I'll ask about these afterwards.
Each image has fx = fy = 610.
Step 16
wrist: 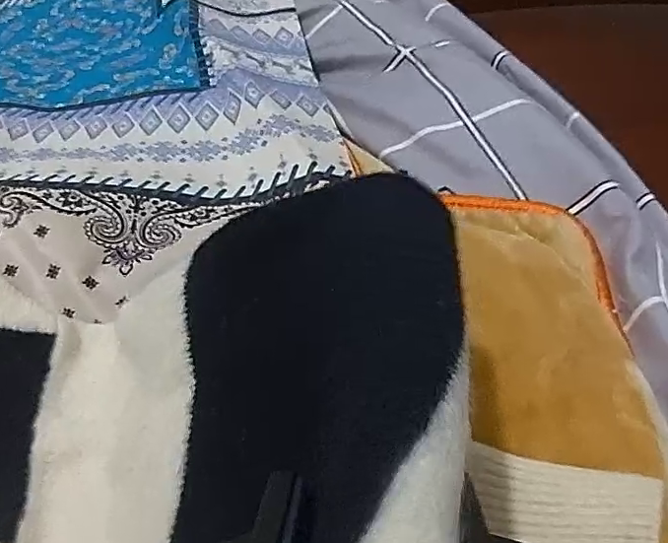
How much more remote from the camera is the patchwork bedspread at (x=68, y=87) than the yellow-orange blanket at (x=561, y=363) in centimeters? roughly 15.3 centimetres
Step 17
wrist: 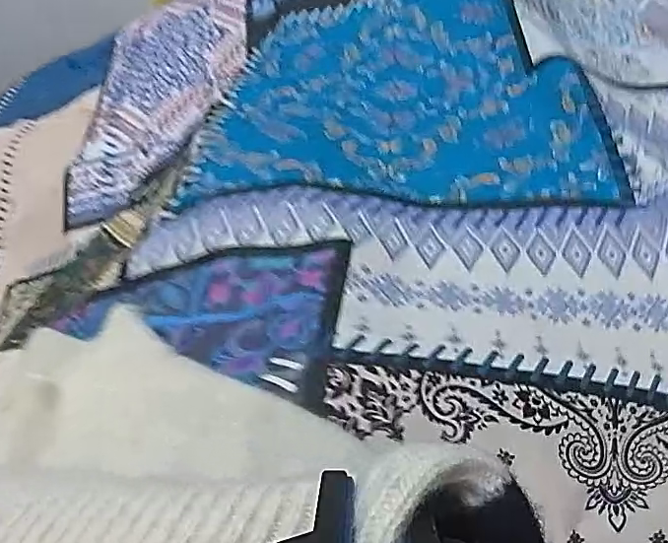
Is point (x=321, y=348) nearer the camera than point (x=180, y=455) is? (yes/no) no
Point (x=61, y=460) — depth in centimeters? roughly 20.0 centimetres
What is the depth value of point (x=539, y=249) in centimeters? roughly 27.8 centimetres
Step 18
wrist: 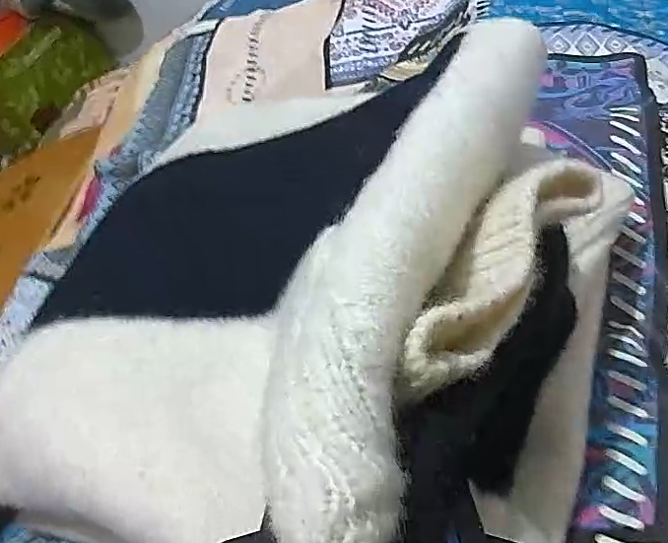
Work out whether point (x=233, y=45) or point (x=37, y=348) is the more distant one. point (x=233, y=45)
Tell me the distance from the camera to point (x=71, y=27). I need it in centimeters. roughly 158.1 centimetres
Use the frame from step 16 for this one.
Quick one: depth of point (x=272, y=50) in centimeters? roughly 42.5 centimetres
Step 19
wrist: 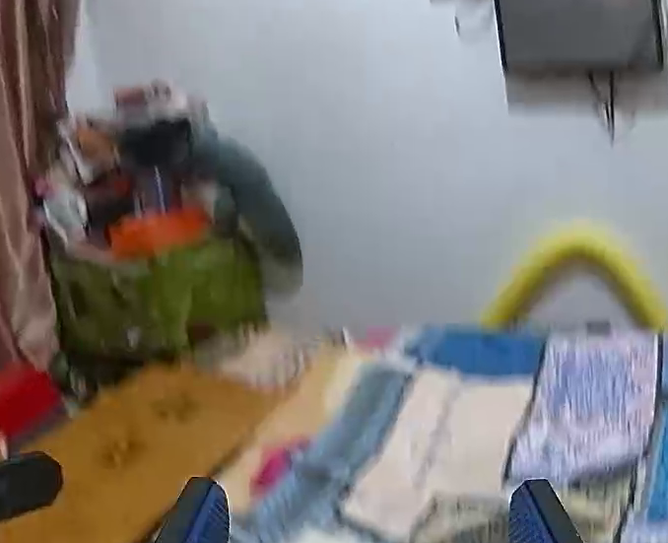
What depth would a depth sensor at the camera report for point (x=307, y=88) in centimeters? roughly 176.3 centimetres
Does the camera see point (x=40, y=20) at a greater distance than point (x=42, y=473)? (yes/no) yes
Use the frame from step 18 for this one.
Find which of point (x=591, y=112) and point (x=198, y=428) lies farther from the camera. point (x=591, y=112)
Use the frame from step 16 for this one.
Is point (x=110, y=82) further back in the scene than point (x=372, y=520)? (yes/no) yes
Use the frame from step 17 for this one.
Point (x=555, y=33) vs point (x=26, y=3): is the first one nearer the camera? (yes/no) yes
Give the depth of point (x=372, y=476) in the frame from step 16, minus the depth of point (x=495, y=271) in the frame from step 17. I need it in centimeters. -16.3 centimetres
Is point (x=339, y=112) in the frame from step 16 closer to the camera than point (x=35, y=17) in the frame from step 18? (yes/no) yes
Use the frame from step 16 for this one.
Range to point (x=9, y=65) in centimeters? roughly 42.8 centimetres
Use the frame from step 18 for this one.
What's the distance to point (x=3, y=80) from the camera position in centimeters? roughly 136.6 centimetres
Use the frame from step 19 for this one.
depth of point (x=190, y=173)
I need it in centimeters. roughly 174.9 centimetres
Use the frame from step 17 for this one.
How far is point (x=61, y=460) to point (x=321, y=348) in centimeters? roughly 10.7 centimetres
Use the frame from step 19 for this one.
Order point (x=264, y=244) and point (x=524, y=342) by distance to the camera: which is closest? point (x=524, y=342)
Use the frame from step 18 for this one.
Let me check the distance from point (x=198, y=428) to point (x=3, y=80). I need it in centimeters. roughly 156.3 centimetres
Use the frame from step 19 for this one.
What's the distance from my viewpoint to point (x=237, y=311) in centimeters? roughly 189.1 centimetres
